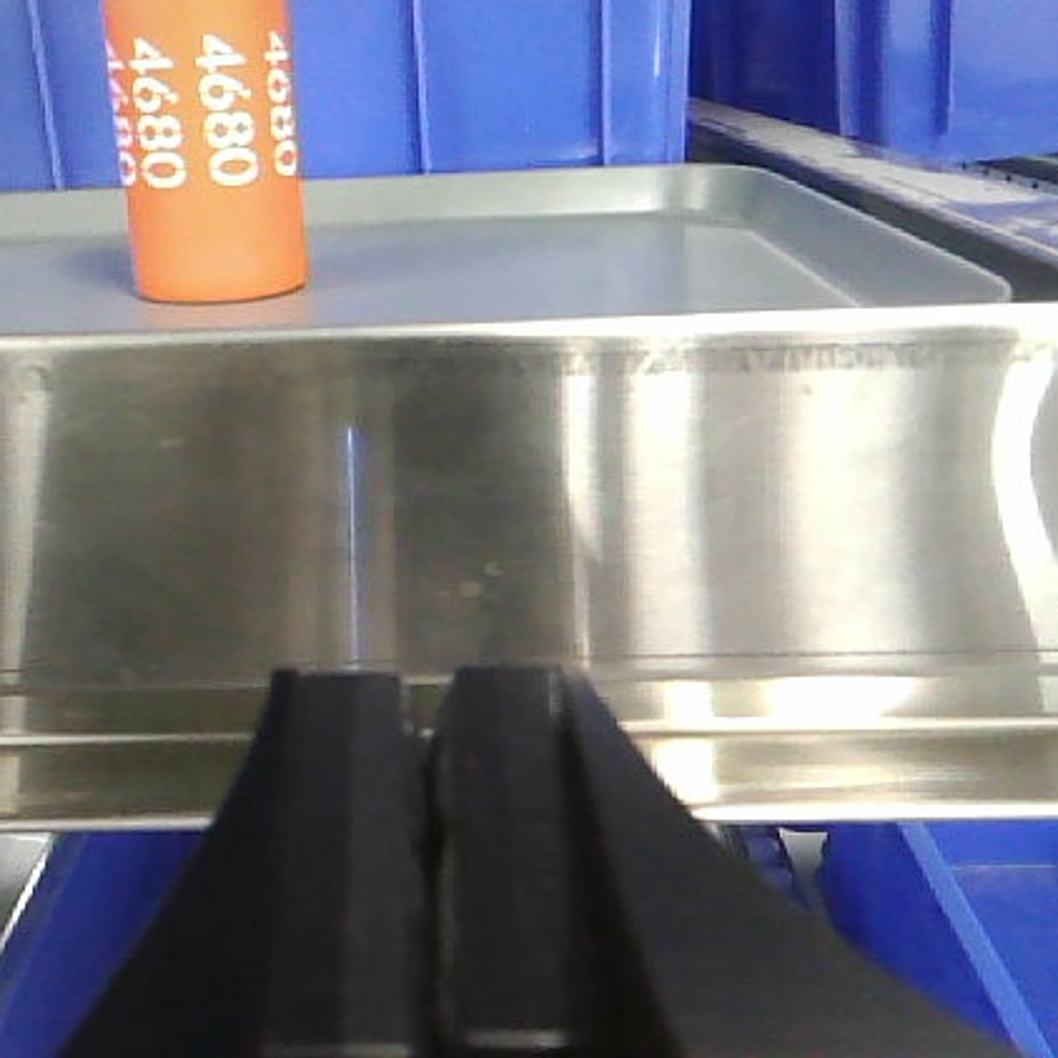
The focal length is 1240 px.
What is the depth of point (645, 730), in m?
0.201
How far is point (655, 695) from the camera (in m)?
0.213
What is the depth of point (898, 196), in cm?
34.0
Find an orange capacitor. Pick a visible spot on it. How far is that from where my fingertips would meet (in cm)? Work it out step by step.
Where the fingertips would meet: at (413, 725), depth ~ 12.0 cm
Orange capacitor: at (209, 134), depth ~ 30.6 cm
Ahead = object depth - fingertip depth = 30.6 - 12.0 = 18.6 cm
Right of the fingertips ~ -5.0 cm
Down from the fingertips ~ -9.9 cm
Distance = sqrt(ahead**2 + right**2 + down**2) = sqrt(18.6**2 + (-5.0)**2 + (-9.9)**2) = 21.7 cm
